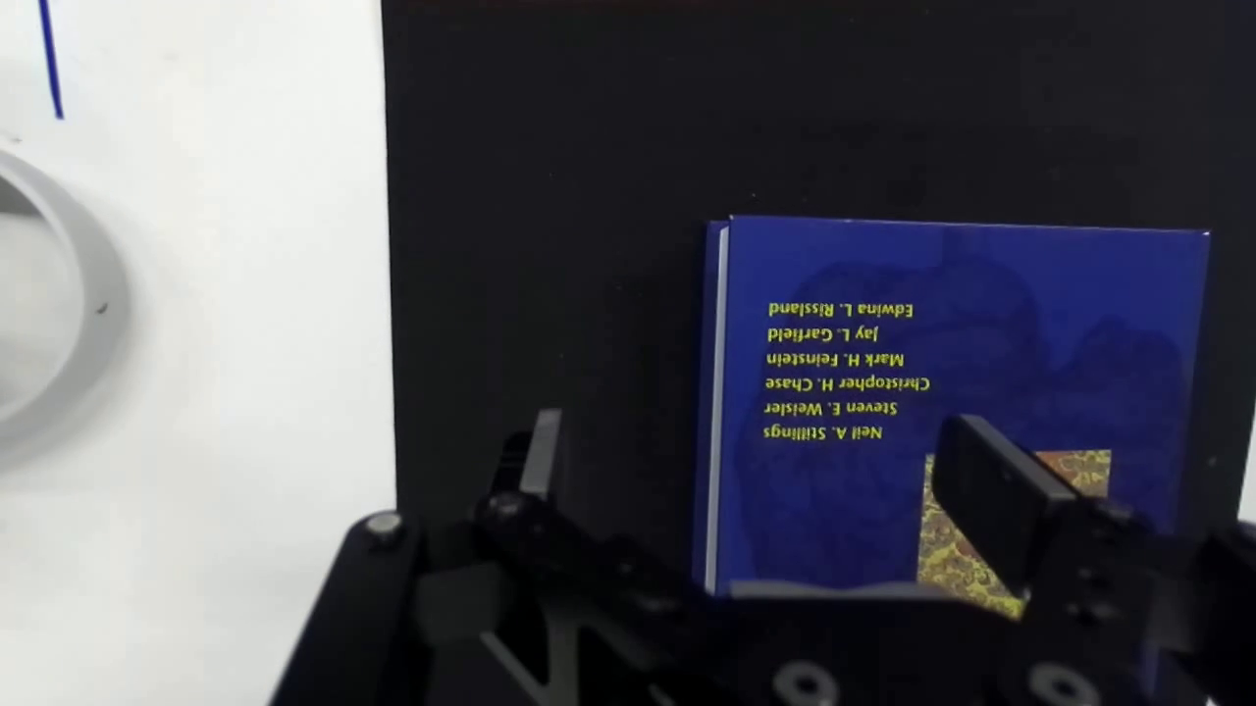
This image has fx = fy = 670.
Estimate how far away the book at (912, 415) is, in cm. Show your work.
Real span: about 17.9 cm
Opposite edges: (699, 408), (1185, 424)
Span in pixels = sqrt((1185 - 699)^2 + (424 - 408)^2) = 486 px
Distance = focal length * real span / span in pixels = 670 * 17.9 / 486 = 24.7 cm
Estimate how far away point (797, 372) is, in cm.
22.6
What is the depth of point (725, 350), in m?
0.223
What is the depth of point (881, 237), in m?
0.225
